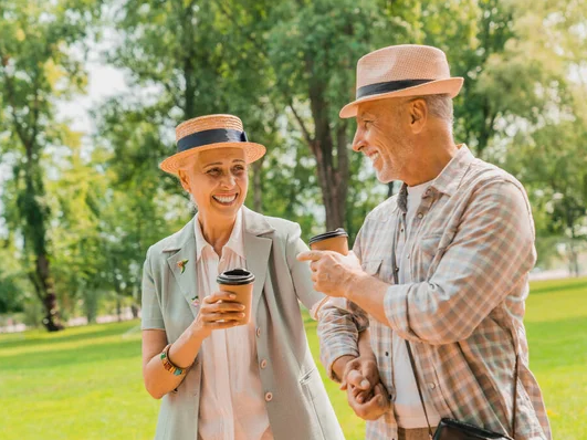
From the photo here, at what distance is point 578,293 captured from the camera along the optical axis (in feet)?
121

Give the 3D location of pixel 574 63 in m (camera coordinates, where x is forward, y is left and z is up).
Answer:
(43.07, -14.71, 8.20)

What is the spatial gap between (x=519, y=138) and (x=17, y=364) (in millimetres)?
26978

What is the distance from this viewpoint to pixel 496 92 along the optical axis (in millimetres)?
37395

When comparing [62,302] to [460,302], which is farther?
[62,302]

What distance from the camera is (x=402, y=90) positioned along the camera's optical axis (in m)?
2.85

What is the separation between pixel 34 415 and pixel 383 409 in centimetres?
1172

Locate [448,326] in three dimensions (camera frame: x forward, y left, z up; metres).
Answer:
(2.53, -0.48, -0.33)

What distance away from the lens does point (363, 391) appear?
9.43ft

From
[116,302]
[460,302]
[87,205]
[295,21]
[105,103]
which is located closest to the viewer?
[460,302]

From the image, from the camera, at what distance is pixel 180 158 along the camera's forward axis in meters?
4.14

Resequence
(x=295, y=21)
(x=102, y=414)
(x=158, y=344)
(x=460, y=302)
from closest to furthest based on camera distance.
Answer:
(x=460, y=302), (x=158, y=344), (x=102, y=414), (x=295, y=21)

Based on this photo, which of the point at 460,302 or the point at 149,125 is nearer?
the point at 460,302

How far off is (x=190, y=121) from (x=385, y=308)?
71.7 inches

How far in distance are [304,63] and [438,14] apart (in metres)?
7.32

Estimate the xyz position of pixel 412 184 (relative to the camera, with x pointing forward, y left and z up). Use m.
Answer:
(2.99, -0.43, 0.13)

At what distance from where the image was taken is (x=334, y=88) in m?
26.1

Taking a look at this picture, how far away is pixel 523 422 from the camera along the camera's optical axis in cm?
263

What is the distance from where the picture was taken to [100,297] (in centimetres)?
5919

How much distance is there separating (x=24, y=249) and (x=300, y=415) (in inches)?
1929

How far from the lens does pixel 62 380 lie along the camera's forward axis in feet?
59.0

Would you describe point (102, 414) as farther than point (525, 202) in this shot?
Yes

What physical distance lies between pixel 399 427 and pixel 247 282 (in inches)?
33.4
